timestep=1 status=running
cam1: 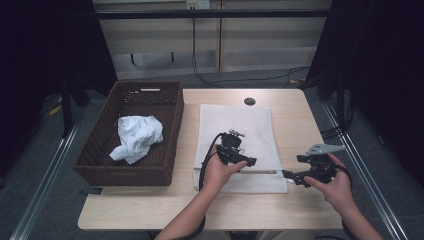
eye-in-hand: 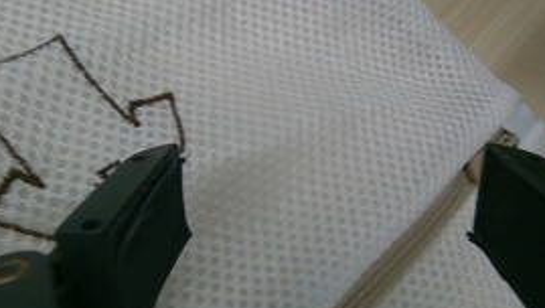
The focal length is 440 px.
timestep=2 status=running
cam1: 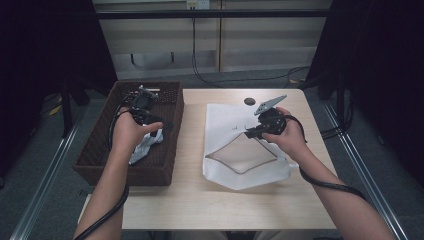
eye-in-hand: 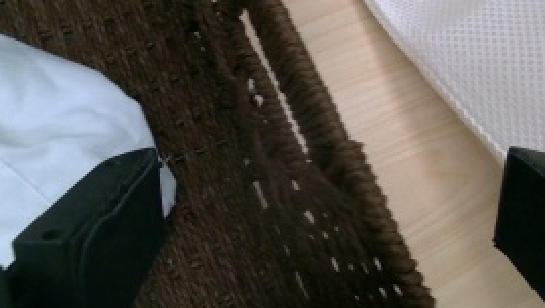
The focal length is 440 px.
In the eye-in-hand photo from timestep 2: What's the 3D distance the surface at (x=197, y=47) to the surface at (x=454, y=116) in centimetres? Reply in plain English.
The distance is about 16.8 cm.
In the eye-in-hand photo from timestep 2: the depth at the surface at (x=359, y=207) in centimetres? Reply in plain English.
About 14.3 cm from the camera.
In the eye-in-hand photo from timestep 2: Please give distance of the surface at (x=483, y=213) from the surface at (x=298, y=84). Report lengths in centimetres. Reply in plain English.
Around 18.0 cm.
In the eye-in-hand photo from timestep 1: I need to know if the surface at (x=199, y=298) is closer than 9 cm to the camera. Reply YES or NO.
NO
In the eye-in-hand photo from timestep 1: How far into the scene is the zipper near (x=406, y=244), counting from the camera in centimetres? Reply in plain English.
About 15.4 cm.
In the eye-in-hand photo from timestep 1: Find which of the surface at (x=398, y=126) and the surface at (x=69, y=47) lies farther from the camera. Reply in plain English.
The surface at (x=398, y=126) is further.
